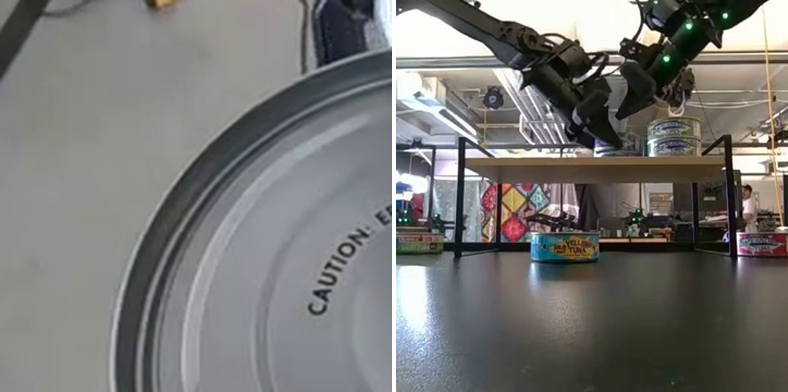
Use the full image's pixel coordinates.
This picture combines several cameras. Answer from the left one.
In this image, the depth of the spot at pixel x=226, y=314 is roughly 0.085 m.
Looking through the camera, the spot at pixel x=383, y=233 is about 0.086 m away.
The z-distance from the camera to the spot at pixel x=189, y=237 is 0.091 m.
